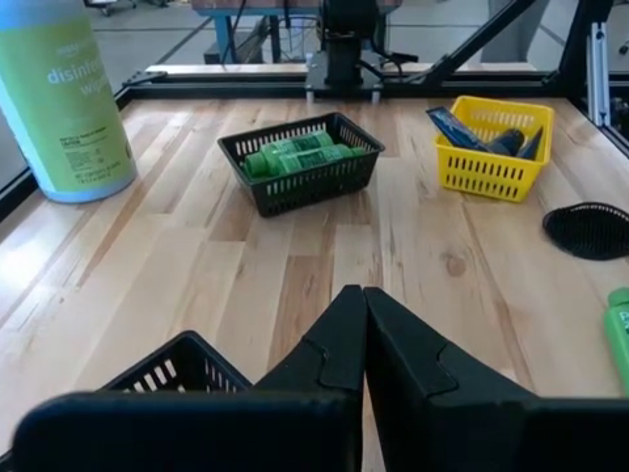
range to the spot at x=493, y=383 (millimetres): 59
the spot at x=493, y=383–the spot at x=427, y=331 distance (millimetres): 20
the spot at x=273, y=45 depth (millimetres): 2575
the spot at x=545, y=172 z distance from camera (millimetres): 499
the spot at x=603, y=108 vs the spot at x=127, y=404 depth delta (millimetres): 562
range to the spot at x=427, y=331 (millimetres): 78
